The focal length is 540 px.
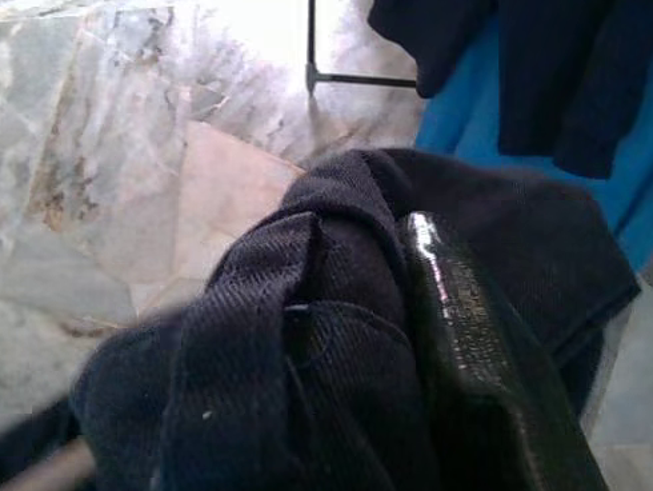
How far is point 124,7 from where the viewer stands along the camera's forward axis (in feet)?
4.521

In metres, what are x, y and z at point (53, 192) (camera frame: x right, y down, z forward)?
(-0.532, -0.103, 1.054)

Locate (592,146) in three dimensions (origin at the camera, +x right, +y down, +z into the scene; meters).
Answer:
(0.297, -0.111, 0.595)

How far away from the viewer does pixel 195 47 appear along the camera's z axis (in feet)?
4.223

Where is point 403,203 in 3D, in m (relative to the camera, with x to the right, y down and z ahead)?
(0.016, -0.009, 0.112)

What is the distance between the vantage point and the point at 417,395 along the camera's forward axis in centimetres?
6.3

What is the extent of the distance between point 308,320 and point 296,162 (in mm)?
1045

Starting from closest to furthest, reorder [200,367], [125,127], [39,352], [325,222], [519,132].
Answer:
[200,367], [325,222], [519,132], [39,352], [125,127]

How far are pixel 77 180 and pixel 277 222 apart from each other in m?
1.111

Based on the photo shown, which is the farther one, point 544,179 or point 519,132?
point 519,132

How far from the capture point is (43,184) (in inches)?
41.91

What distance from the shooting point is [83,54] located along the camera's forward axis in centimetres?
128.2

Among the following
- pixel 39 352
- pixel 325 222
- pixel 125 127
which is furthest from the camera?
pixel 125 127

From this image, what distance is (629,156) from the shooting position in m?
0.667

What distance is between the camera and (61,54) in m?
1.283

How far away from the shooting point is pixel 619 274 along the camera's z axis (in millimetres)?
111

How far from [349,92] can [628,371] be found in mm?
764

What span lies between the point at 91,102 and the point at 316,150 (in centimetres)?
52.5

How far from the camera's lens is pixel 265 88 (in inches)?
47.51

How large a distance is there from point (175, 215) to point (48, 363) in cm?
32.6

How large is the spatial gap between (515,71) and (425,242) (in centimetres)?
63.0

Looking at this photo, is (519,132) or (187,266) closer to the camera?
(519,132)

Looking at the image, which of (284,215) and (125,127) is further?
(125,127)
